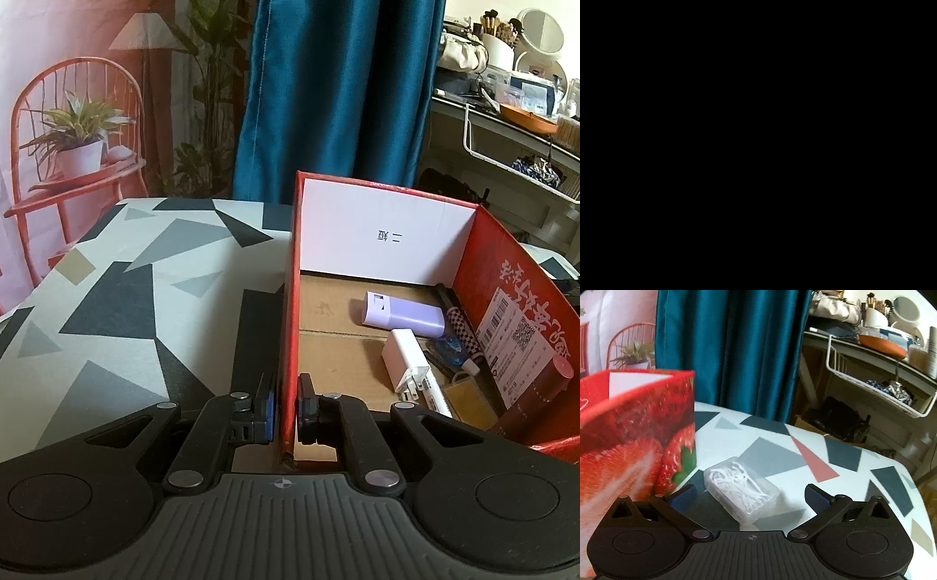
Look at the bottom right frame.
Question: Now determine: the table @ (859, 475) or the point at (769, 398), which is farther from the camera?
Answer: the point at (769, 398)

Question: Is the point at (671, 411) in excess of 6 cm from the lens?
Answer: yes

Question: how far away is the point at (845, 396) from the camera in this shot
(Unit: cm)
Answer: 88.2 cm

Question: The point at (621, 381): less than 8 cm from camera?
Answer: no

